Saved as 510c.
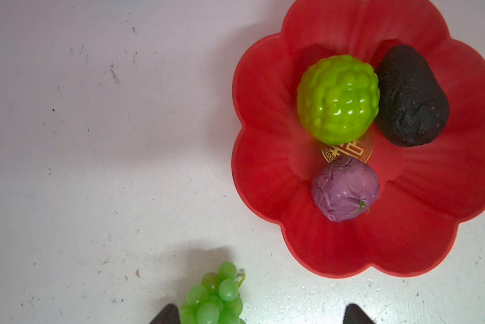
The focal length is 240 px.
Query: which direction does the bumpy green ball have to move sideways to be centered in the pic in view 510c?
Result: left
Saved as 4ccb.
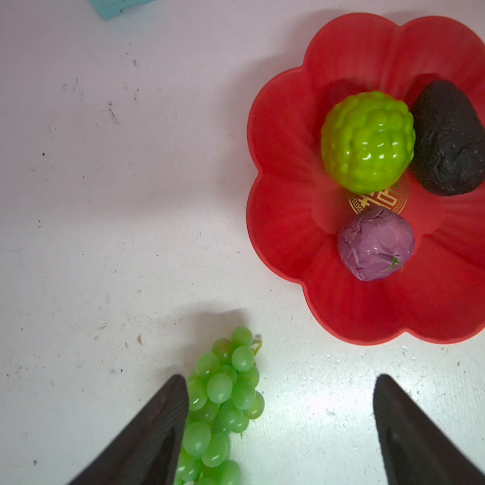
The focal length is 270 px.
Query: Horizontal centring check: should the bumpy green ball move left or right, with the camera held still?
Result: left
